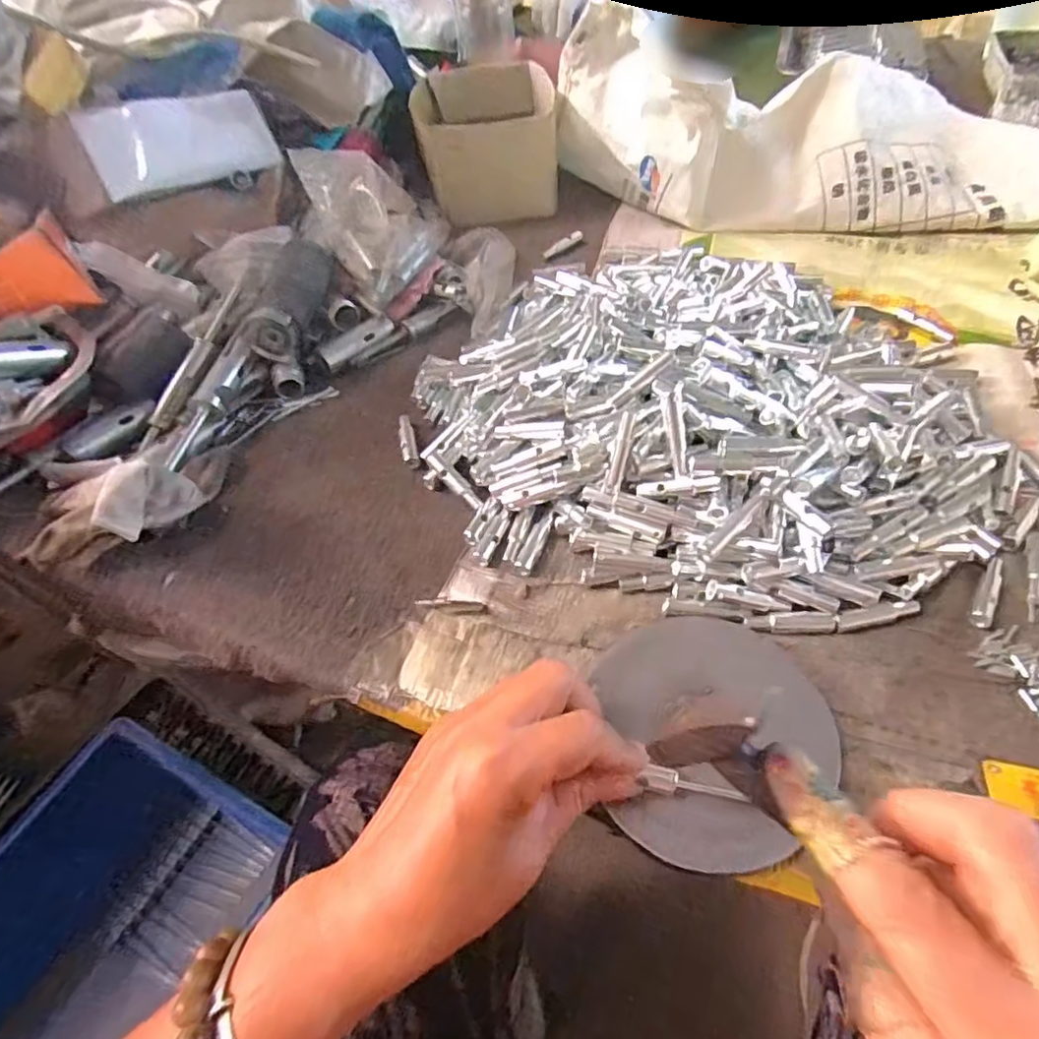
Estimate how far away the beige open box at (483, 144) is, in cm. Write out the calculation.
Endpoints: (486, 63), (486, 226)
Actual size ≈ 18.2 cm
Size in the image = 226 − 63 = 163 px
Focal length ≈ 620 px
Distance = focal length × actual size ÷ size in the image = 620 × 18.2 ÷ 163 = 69.2 cm
